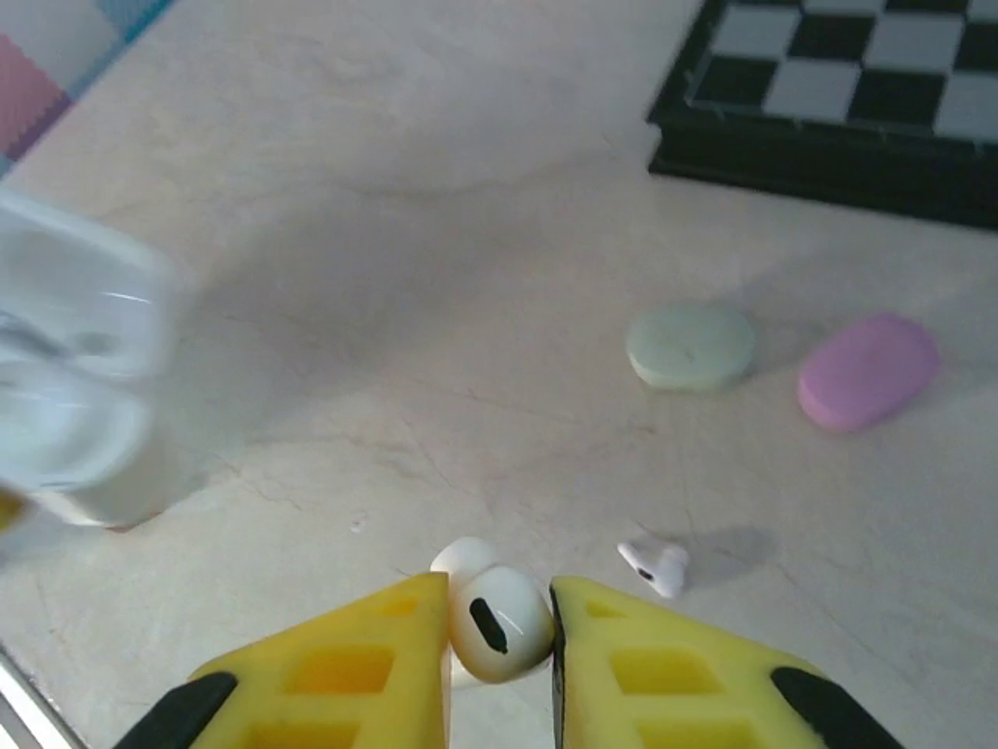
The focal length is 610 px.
The purple case sits 26.8 cm from the camera.
Based on the photo, the length of the purple case is estimated at 6.1 cm.
The camera sees the chessboard at a depth of 31.2 cm.
The real width of the purple case is roughly 4.3 cm.
The direct distance between the white earbud at x=501, y=617 and the purple case at x=878, y=362 works out to 25.3 cm.
